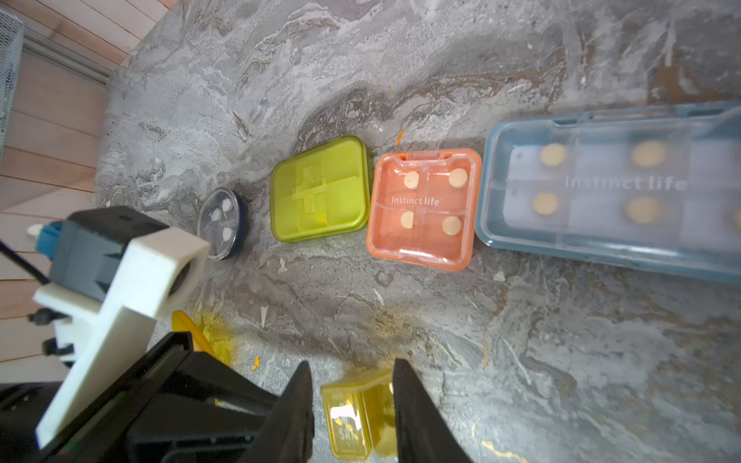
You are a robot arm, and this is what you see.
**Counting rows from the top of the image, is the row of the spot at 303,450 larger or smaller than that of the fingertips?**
larger

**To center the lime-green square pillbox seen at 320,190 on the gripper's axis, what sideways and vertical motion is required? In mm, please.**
30 mm left; 21 mm up

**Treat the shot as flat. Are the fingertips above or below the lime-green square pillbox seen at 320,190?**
below

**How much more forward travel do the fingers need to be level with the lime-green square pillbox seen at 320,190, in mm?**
135 mm

